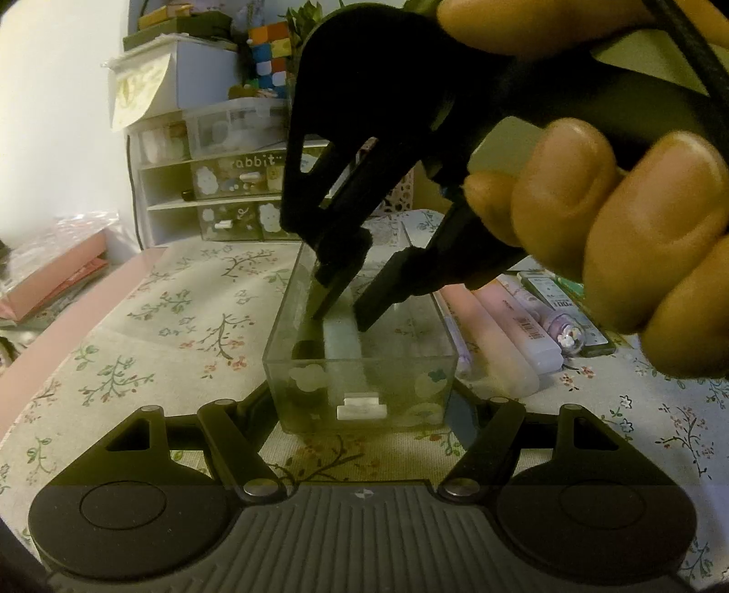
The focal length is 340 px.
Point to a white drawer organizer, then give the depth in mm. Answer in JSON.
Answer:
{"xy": [219, 183], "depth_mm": 298}

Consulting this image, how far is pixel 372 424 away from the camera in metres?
0.136

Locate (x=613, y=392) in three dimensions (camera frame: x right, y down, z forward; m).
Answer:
(0.140, 0.048, 0.148)

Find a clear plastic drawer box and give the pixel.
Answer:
(360, 379)

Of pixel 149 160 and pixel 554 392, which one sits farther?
pixel 149 160

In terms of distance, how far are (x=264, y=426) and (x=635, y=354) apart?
22.7 centimetres

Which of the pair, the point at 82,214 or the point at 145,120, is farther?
the point at 82,214

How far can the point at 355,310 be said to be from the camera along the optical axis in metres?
0.174

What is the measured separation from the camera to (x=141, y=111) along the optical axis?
0.683 ft

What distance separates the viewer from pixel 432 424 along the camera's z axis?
13.7cm

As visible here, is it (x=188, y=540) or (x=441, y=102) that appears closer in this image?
(x=188, y=540)

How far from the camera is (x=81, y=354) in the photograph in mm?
177

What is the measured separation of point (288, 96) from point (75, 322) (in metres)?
0.321

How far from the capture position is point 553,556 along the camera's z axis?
37mm

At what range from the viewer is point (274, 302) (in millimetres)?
228

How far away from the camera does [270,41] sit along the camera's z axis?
0.294 metres

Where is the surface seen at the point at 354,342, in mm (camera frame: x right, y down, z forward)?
(-5, 16, 155)

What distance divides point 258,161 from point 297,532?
30.5 centimetres

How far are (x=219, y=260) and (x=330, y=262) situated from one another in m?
0.192

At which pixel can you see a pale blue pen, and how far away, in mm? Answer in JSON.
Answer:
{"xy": [342, 340], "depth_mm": 155}
